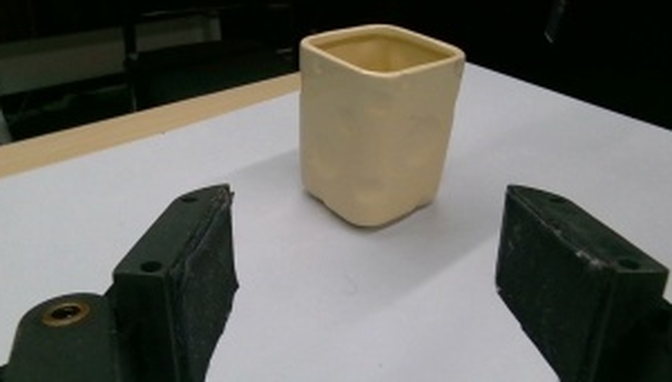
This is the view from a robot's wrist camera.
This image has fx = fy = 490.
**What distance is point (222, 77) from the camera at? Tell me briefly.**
Along the camera's viewing axis, point (222, 77) is 45.6 inches out.

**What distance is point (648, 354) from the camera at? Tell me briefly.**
Along the camera's viewing axis, point (648, 354) is 2.9 inches out.

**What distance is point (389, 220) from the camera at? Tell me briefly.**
Along the camera's viewing axis, point (389, 220) is 12.9 inches out.

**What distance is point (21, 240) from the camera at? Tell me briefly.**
Along the camera's viewing axis, point (21, 240) is 12.1 inches out.

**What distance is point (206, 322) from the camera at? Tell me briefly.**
Along the camera's viewing axis, point (206, 322) is 3.4 inches out.

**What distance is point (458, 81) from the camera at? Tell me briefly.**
Along the camera's viewing axis, point (458, 81) is 11.8 inches out.

